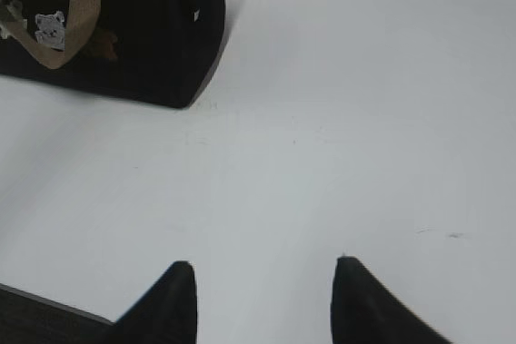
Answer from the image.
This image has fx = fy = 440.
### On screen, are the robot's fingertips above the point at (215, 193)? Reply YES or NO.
NO

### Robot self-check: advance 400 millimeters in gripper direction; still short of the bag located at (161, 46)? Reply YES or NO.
NO

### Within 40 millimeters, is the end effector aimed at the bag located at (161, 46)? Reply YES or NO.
NO

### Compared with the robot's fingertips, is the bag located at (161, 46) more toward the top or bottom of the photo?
top

